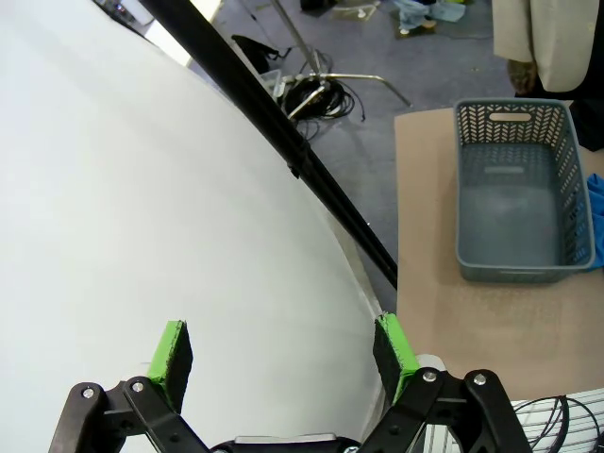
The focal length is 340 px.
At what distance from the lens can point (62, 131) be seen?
37.3 centimetres

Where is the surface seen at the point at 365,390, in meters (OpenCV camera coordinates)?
(0.220, 0.552, 1.064)

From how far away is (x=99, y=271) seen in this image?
34.5cm

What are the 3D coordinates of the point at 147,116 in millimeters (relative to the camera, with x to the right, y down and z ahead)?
(-308, -224, 616)

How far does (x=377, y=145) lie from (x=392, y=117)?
202 millimetres

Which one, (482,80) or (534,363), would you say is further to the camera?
(482,80)

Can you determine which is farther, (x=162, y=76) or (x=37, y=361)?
(x=162, y=76)

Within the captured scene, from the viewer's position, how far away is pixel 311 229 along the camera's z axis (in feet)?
4.27

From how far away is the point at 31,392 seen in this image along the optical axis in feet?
0.67

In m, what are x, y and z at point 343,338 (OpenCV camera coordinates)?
(0.121, 0.317, 0.946)

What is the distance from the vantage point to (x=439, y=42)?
1.85 meters

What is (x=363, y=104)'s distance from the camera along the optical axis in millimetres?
1914

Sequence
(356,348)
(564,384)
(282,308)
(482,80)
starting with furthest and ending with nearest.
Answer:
(482,80) → (356,348) → (282,308) → (564,384)

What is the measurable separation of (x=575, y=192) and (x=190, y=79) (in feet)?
3.77

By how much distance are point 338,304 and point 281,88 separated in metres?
1.60

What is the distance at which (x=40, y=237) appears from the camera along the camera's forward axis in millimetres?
285

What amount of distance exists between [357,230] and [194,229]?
0.33 m

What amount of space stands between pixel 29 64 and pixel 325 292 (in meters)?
0.93

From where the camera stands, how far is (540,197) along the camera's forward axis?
53.0 centimetres

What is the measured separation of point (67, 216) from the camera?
331 millimetres

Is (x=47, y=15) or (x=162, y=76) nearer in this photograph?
(x=47, y=15)

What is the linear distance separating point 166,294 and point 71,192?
7.26 inches

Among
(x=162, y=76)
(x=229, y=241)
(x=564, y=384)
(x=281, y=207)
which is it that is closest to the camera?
(x=564, y=384)
